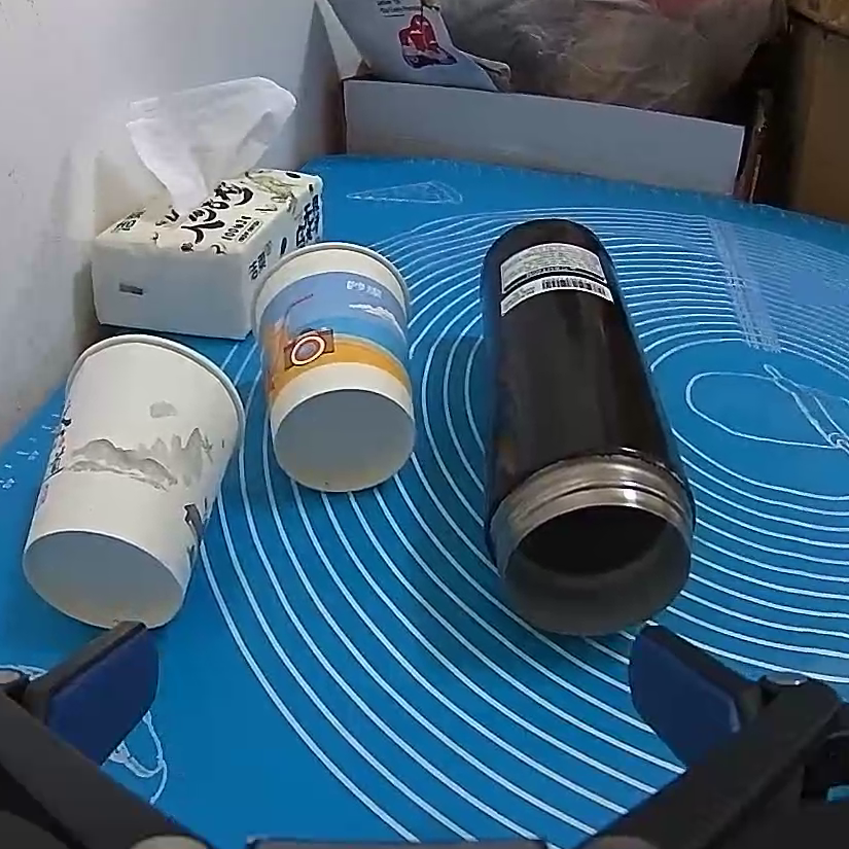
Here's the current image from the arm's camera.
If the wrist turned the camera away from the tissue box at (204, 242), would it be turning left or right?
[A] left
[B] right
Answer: B
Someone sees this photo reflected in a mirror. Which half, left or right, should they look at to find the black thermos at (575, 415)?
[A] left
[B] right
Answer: A
